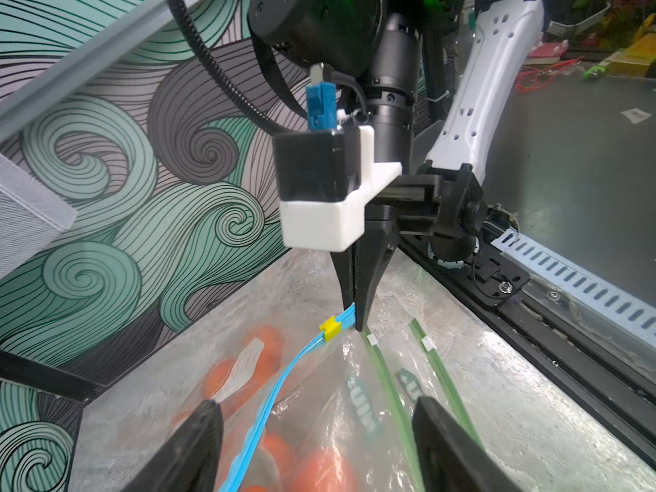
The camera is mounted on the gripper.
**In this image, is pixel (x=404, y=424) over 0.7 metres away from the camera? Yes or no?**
no

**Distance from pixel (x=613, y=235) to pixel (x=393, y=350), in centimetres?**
30.9 centimetres

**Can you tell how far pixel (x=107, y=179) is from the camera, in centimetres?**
44.8 centimetres

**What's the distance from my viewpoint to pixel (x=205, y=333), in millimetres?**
554 millimetres

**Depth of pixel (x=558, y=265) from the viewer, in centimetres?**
36.6 centimetres

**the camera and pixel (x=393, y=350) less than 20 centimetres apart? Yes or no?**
no

